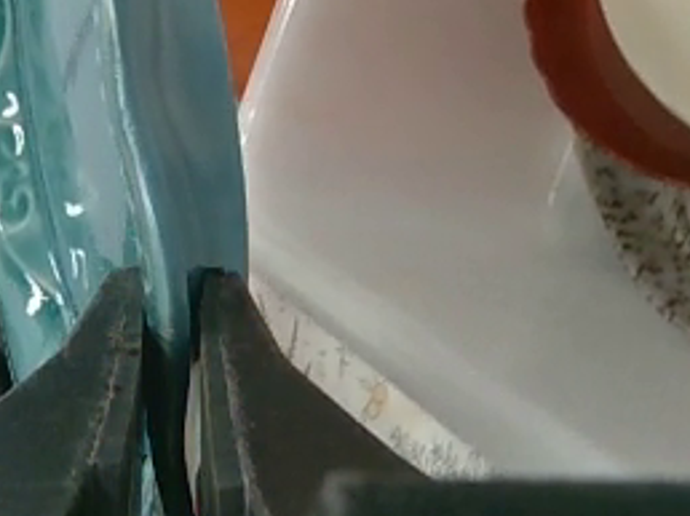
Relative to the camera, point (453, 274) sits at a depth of 13.5 inches.
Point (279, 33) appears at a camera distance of 14.4 inches.
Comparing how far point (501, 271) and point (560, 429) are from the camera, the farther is point (501, 271).
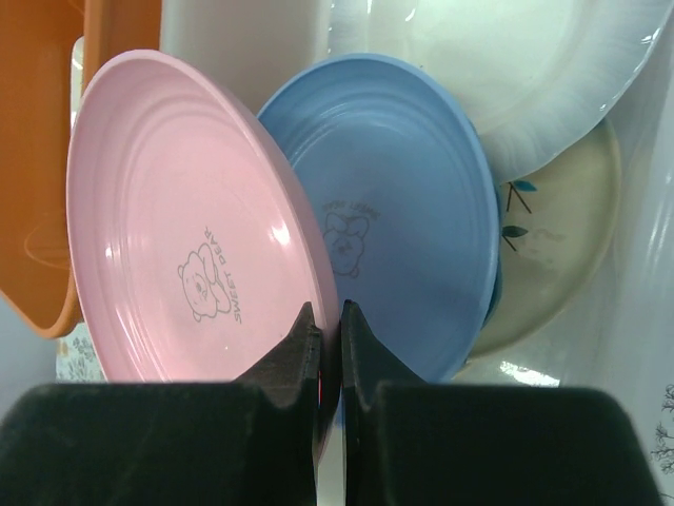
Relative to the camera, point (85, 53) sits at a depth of 10.5 inches.
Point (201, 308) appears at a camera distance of 8.0 inches.
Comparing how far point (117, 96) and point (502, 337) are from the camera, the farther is point (502, 337).
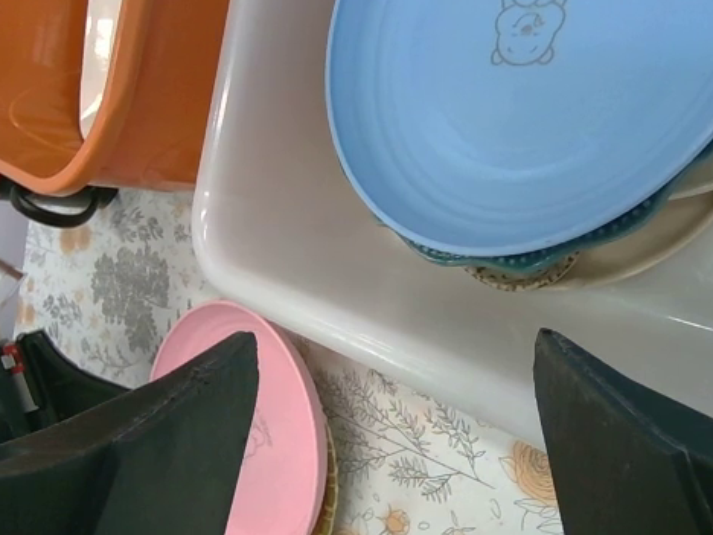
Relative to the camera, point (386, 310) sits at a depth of 10.1 inches.
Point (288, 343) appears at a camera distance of 16.3 inches.
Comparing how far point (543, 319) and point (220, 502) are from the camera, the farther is point (543, 319).
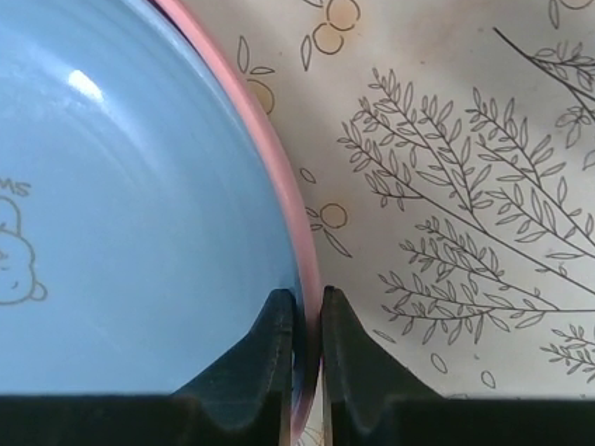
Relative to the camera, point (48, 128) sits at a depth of 5.7 inches.
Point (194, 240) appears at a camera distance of 5.9 inches.
